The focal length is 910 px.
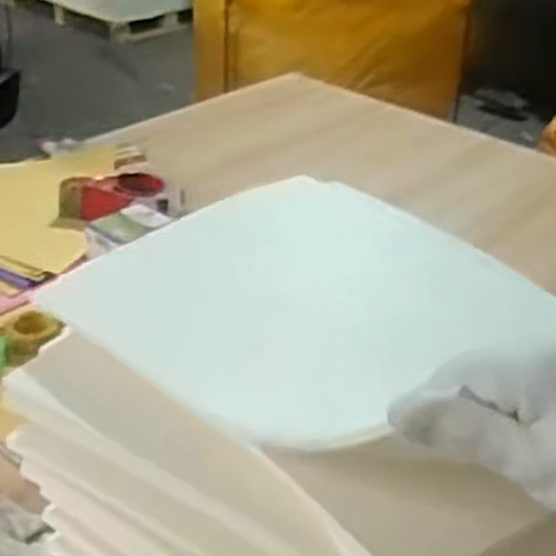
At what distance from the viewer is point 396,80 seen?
247.0 cm

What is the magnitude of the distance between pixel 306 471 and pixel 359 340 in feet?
0.56

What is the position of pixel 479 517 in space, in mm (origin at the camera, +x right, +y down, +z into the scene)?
(94, 111, 415)

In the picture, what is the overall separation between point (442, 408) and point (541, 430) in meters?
0.04

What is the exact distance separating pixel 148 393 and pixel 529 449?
0.23 meters

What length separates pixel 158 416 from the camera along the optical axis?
504 millimetres

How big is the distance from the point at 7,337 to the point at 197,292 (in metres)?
0.52

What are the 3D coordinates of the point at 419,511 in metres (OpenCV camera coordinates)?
(0.068, 0.112, 0.428)

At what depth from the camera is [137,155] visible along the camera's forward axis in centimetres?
158.5

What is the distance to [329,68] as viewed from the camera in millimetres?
2356

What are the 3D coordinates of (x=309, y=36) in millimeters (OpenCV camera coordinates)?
(75, -593, 2378)

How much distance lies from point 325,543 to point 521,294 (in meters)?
0.27

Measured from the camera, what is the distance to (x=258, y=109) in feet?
6.04

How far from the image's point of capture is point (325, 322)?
62.9cm

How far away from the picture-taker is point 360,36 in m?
2.29

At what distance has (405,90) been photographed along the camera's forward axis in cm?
252.5

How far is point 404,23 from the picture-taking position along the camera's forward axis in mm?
2328
